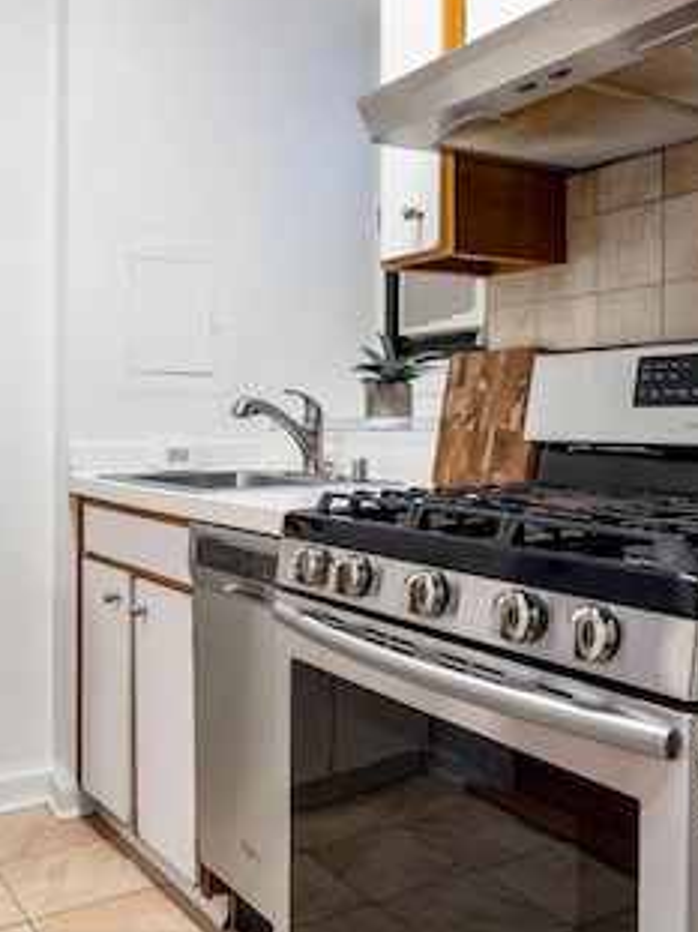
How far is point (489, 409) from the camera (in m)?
2.02
